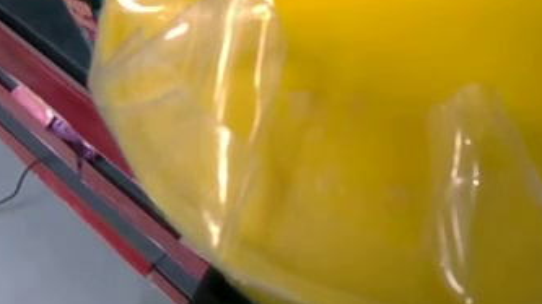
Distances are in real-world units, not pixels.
1. What's the length of the vector from the spot at pixel [104, 182] to the spot at pixel [38, 56]?
47.7 cm.
2. Is the camera closer to the spot at pixel [38, 56] than to the spot at pixel [101, 178]? (Y/N)
Y.
3. Let me know the depth of the spot at pixel [88, 264].
132.3 cm.
4. which of the spot at pixel [12, 231] and the spot at pixel [72, 103] does the camera see from farther away
The spot at pixel [12, 231].
